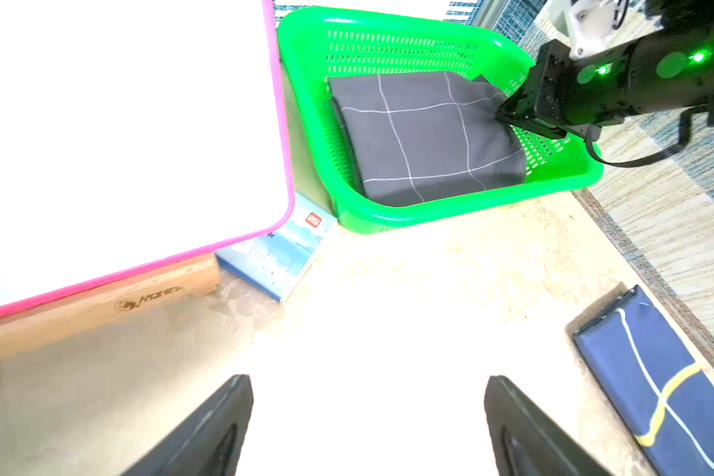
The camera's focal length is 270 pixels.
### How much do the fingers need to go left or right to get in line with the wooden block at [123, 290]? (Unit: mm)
155 millimetres left.

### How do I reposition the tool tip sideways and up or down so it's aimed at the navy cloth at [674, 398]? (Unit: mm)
361 millimetres right, then 220 millimetres down.

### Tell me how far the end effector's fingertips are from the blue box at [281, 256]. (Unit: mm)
179 millimetres.

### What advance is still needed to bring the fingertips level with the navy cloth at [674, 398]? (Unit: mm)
142 millimetres.

